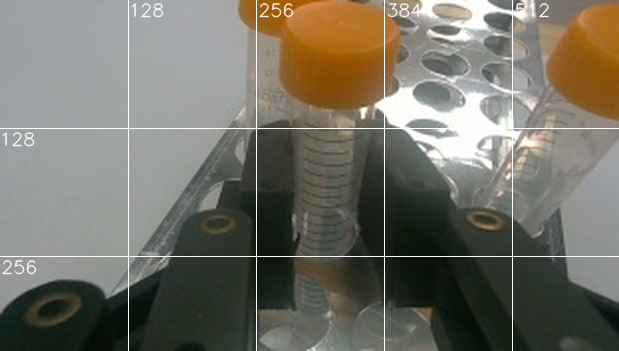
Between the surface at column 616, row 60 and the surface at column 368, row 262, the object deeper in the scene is the surface at column 368, row 262.
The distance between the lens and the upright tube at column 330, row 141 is 76 millimeters.
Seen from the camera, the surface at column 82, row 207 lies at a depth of 203 millimeters.
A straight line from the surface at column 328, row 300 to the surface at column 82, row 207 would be 162 millimeters long.
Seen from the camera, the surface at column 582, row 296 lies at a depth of 57 millimeters.
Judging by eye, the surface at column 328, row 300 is 87 millimeters from the camera.
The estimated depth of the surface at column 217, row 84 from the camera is 276 millimeters.
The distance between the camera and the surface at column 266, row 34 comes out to 94 millimeters.
